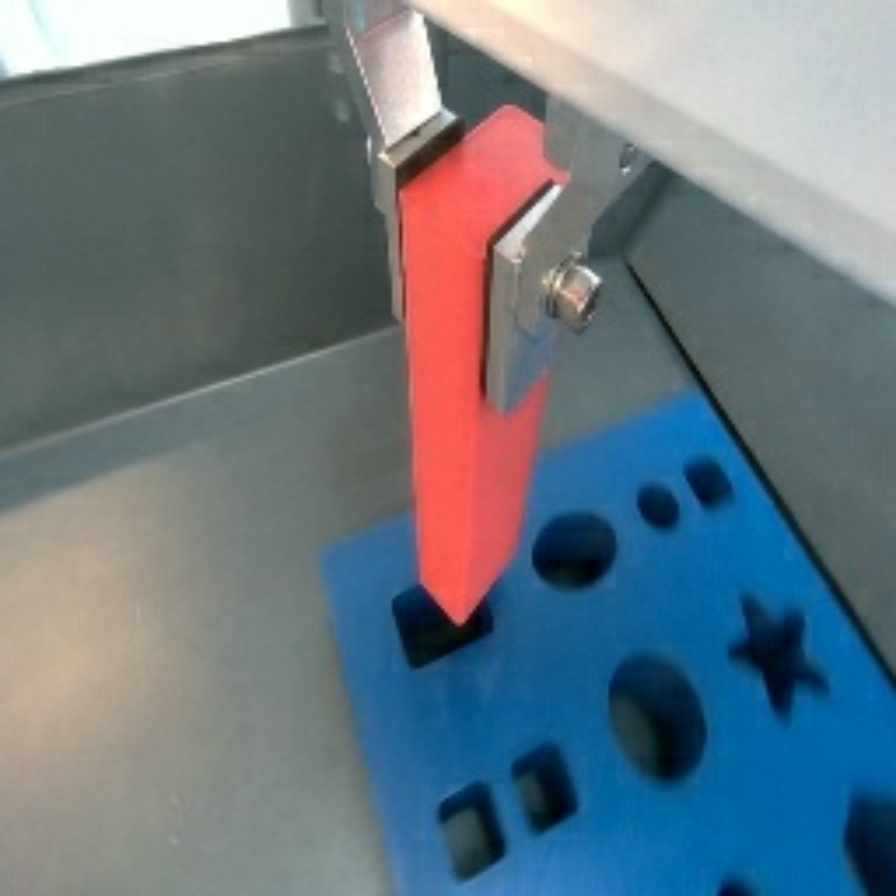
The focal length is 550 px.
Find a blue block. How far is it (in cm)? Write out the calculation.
Location: (663, 691)
Edges: (365, 746), (852, 629)
Span in the image = sqrt((852 - 365)**2 + (746 - 629)**2) = 501 px
True span ~ 23.2 cm
Distance = focal length * true span / span in the image = 550 * 23.2 / 501 = 25.5 cm
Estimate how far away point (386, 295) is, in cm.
39.1
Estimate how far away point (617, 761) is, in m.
0.23
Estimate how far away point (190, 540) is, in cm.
32.0
